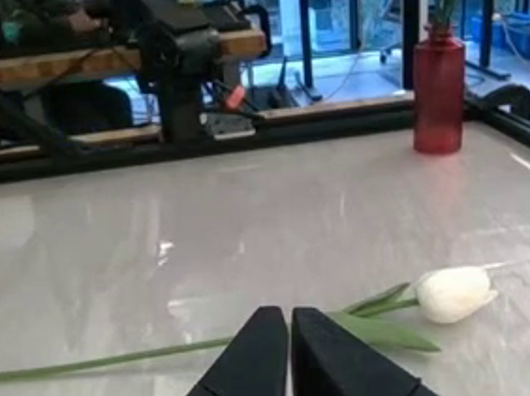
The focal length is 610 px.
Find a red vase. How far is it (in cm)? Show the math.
Pixel: (438, 51)
Edge pixels: (438, 25), (438, 152)
Apparent size = 152 - 25 = 127 px
Physical size ≈ 13.6 cm
Distance from the camera = focal length × physical size / apparent size = 610 × 13.6 / 127 = 65.3 cm
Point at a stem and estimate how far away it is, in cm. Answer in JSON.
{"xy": [25, 374], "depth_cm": 37.5}
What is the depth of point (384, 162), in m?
0.666
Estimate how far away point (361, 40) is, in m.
4.189
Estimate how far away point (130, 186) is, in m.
0.679
